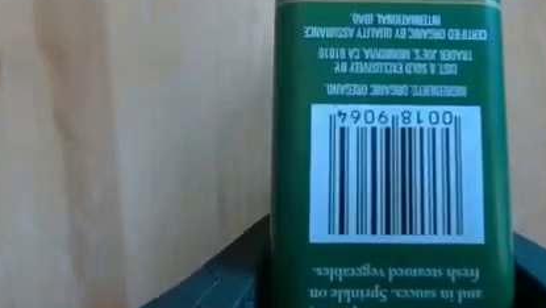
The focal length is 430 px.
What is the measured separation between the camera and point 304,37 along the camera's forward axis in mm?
73

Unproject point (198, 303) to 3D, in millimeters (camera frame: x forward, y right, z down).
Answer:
(64, -11, 22)

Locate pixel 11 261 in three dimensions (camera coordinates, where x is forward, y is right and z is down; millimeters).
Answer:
(119, -66, 27)

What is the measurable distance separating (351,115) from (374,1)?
0.02m

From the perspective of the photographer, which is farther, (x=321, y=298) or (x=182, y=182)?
(x=182, y=182)

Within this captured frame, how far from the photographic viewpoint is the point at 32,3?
12.6 centimetres

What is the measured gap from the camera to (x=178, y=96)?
0.12 m

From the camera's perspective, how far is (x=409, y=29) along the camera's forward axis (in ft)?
0.23

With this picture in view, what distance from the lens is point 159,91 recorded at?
119 mm

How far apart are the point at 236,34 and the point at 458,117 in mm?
70

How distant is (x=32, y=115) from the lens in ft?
0.40

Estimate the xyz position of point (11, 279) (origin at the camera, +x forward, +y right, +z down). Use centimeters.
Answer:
(11.8, -6.6, 3.2)

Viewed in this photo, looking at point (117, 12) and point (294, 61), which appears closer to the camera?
point (294, 61)

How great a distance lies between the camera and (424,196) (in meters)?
0.07

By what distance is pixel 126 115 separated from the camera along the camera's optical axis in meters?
0.12

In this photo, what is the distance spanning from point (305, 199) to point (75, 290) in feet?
0.25

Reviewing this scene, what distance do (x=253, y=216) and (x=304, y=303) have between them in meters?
0.05

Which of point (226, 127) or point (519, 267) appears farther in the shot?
point (226, 127)

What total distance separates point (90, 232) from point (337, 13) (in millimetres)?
85

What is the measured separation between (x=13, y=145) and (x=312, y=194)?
91mm

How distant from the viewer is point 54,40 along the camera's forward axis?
124mm
